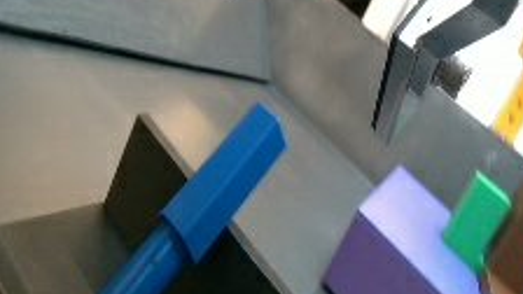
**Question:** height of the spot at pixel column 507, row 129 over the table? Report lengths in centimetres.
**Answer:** 16 cm

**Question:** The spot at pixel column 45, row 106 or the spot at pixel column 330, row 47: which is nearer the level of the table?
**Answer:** the spot at pixel column 45, row 106

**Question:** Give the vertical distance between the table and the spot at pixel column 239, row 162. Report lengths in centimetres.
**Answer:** 7 cm

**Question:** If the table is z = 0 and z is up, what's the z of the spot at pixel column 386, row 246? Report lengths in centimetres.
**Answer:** 5 cm

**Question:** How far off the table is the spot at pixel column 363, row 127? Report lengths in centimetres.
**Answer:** 4 cm

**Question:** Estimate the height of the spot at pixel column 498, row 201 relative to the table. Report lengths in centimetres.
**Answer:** 10 cm

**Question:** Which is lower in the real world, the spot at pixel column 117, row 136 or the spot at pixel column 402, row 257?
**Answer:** the spot at pixel column 117, row 136

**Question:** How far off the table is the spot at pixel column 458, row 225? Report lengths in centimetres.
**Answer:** 7 cm

